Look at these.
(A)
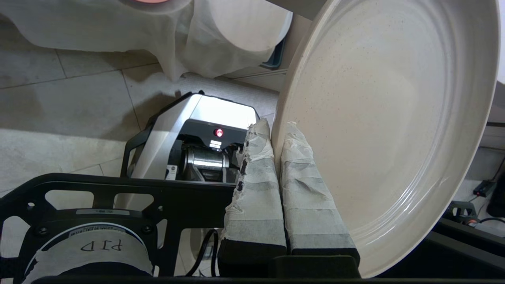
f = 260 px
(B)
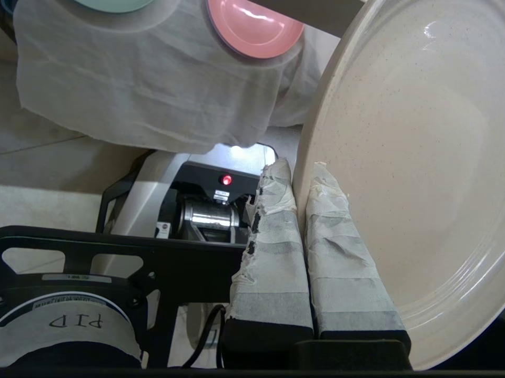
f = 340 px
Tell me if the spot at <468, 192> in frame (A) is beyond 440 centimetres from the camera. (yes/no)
No
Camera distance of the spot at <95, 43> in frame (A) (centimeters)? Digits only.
56
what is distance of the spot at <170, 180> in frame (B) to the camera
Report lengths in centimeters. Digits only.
88
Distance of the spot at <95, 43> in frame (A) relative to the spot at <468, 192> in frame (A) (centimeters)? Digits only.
285
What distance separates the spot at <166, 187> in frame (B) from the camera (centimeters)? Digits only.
88
